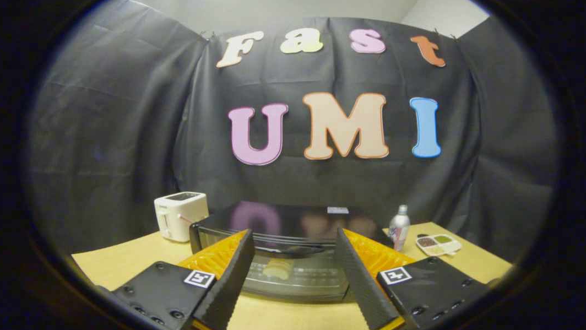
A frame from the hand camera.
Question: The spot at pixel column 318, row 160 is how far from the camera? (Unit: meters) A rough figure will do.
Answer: 0.71

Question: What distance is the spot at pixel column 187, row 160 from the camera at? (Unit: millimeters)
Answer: 819

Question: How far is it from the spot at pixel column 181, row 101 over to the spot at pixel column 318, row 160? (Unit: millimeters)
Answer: 832

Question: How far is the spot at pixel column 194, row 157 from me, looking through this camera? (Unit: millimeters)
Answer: 825

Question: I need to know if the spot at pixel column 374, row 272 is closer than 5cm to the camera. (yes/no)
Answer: no

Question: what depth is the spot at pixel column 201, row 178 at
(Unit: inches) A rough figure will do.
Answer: 33

